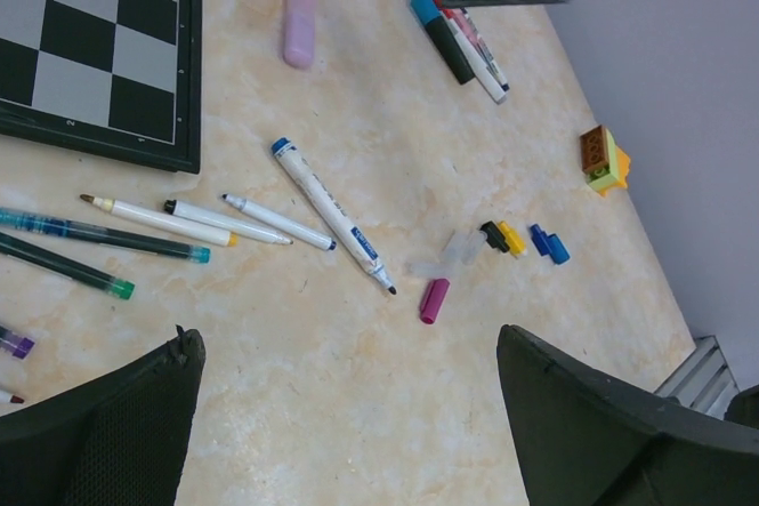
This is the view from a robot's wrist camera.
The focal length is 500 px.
[request] Left of the end effector or right of it, where's the chessboard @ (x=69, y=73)?
[reply] left
[request] The bare-tipped white pen @ (x=243, y=205) on the left side of the tool? (yes/no)
[reply] yes
[request] Is the tool tip left of the thin white pen @ (x=179, y=208)? (yes/no)
[reply] no
[request] In a straight line, how far is the pink pen @ (x=300, y=37) from the fingertips?
[reply] ~312 millimeters
[request] The thin white pen @ (x=179, y=208): how far in front of the fingers, along the direction the hand points?
[reply] ~135 millimeters
[request] The bare-tipped white pen @ (x=243, y=205) — how far ahead of the fingertips along the approach axis?
[reply] ~158 millimeters
[request] Determine if the end effector, advanced 70 millimeters along its pointing direction, would still be short of the chessboard. (yes/no)
[reply] yes
